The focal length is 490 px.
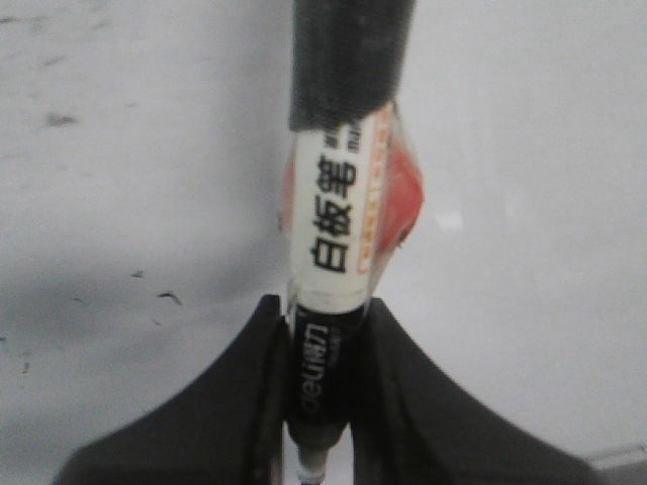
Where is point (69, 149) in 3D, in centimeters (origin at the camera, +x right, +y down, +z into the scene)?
(-6.3, -1.8, 12.3)

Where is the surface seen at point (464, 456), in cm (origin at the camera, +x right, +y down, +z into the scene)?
(1.7, 2.8, 6.0)

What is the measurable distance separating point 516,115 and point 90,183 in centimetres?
11.5

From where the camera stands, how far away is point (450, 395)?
0.255ft

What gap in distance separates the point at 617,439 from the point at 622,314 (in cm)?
9.7

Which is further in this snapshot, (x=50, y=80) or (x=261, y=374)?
(x=50, y=80)

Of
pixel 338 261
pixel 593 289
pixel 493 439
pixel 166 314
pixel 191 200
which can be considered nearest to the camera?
pixel 493 439

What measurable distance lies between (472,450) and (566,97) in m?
0.11

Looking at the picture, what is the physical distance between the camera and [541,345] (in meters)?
0.20

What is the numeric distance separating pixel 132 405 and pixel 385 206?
129 mm

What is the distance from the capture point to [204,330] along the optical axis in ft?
0.53

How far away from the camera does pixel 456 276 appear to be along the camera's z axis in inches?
6.57

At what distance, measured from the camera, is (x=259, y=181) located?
5.35 inches

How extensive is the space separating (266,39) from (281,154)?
29 mm

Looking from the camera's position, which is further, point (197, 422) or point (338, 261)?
point (338, 261)

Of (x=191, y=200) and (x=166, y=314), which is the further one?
(x=166, y=314)

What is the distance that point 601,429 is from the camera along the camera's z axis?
24.0 centimetres

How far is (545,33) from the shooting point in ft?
0.41

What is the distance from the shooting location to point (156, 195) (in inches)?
5.25

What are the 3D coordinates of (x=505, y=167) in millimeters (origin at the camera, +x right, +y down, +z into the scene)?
(53, -16, 146)

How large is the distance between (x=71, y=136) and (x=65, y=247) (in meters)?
0.03

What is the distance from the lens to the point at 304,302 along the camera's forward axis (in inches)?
3.83

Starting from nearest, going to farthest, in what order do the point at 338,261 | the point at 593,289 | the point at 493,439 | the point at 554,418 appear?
1. the point at 493,439
2. the point at 338,261
3. the point at 593,289
4. the point at 554,418
